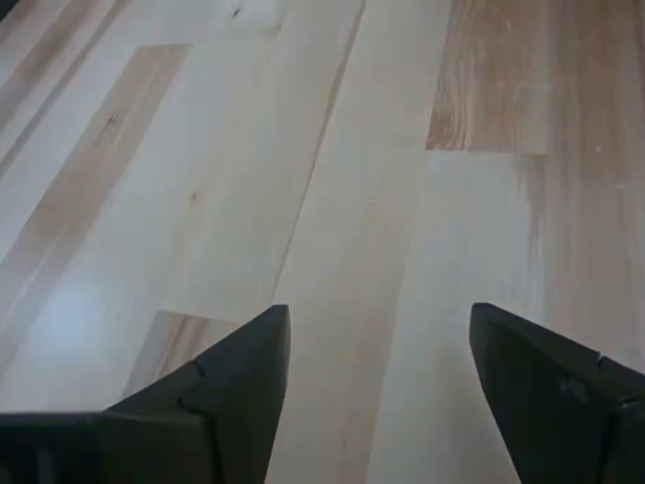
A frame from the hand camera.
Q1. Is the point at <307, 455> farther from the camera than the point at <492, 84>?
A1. no

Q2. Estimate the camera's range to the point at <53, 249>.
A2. The point at <53, 249> lies at roughly 190 millimeters from the camera.

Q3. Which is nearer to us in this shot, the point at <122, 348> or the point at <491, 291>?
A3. Looking at the point at <122, 348> and the point at <491, 291>, what sits nearer the lens is the point at <491, 291>.

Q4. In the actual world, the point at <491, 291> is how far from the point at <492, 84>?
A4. Measured point to point, the point at <491, 291> and the point at <492, 84> are 92 millimeters apart.

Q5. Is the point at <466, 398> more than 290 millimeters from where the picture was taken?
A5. no

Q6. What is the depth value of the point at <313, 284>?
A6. The z-distance from the camera to the point at <313, 284> is 151 millimeters.

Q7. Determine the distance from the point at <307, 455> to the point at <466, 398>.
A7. Going straight from the point at <307, 455> to the point at <466, 398> covers 48 millimeters.

